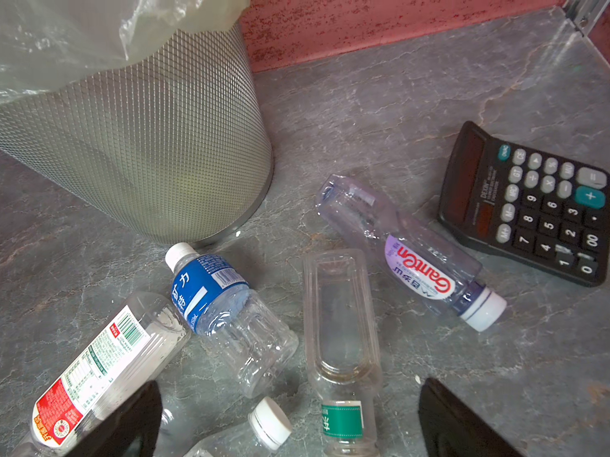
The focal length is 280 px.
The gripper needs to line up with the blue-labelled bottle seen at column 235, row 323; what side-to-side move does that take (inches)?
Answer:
left: 1.6 in
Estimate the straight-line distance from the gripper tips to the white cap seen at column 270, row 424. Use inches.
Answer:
5.7 in
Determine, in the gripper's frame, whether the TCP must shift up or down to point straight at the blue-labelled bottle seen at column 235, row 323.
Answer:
down
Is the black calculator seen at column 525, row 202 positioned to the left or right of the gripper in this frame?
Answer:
right
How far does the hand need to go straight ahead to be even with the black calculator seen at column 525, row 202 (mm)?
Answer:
182 mm
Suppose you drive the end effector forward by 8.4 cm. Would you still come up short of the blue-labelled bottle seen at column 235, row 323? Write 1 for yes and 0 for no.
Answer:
1
